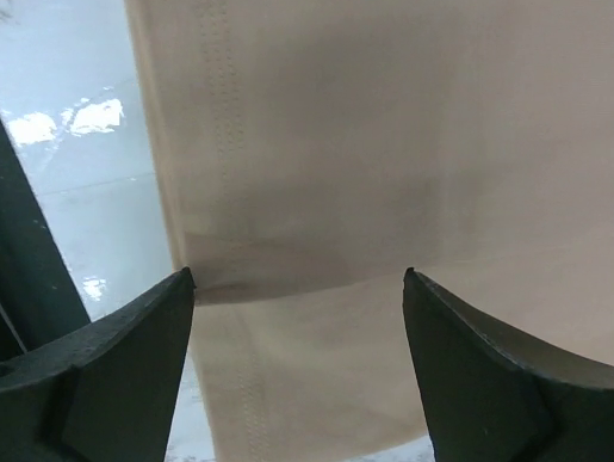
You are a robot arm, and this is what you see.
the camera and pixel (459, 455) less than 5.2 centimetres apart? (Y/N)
N
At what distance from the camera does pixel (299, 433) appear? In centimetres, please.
22.4 centimetres
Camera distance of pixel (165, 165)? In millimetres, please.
149 millimetres
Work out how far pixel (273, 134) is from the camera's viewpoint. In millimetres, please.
147 millimetres
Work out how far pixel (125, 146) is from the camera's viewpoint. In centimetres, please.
14.4 centimetres
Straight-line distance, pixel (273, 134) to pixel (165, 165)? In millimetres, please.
36 millimetres
